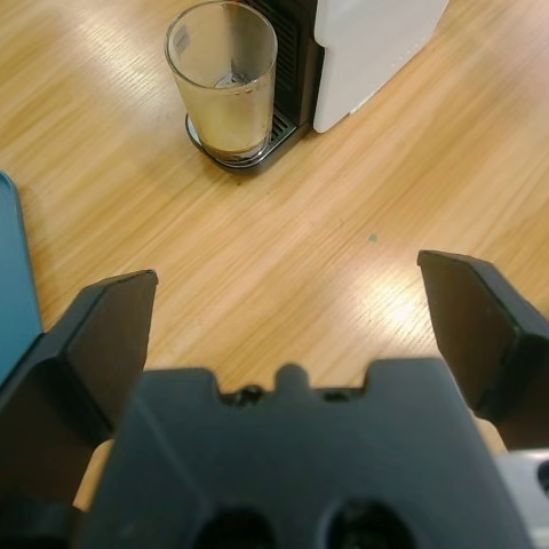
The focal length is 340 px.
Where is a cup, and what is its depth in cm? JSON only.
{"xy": [221, 46], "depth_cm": 26.1}
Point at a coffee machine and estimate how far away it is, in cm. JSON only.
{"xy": [342, 48], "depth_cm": 23.9}
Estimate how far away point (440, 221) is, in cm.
32.0
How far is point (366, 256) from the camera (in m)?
0.309
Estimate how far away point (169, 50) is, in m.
0.224
